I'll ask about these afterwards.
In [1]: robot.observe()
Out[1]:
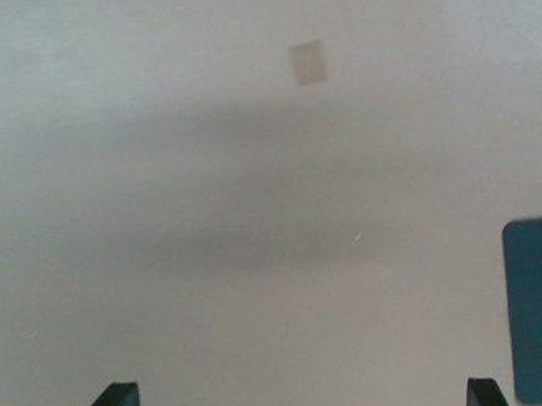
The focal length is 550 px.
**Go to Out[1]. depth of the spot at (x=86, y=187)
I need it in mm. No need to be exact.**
469

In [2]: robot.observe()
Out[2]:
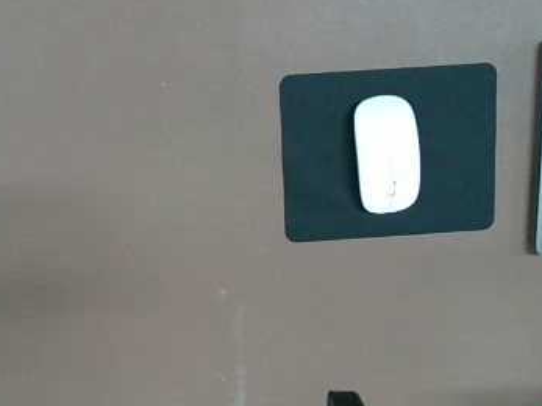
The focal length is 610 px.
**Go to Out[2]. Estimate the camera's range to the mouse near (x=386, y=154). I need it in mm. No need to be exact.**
583

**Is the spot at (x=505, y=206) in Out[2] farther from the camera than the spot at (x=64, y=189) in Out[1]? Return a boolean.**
True

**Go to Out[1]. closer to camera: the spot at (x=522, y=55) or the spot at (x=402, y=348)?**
spot at (x=522, y=55)

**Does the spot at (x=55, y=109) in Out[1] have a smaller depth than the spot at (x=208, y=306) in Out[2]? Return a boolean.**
True

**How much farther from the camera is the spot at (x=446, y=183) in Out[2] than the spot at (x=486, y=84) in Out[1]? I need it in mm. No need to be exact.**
240

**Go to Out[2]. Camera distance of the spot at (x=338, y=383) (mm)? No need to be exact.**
640

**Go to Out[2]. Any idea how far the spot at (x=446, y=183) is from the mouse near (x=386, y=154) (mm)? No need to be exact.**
74

